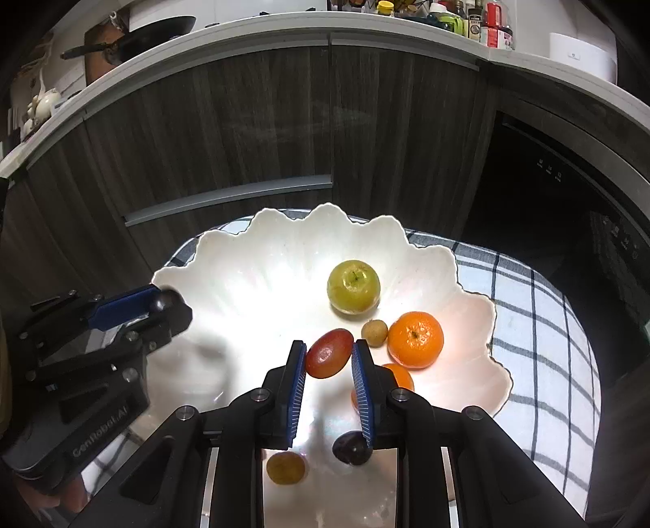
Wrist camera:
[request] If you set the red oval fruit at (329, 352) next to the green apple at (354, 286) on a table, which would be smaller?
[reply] red oval fruit
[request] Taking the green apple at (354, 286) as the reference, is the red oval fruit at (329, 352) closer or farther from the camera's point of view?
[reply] closer
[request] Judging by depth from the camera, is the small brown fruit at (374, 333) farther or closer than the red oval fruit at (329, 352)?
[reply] farther
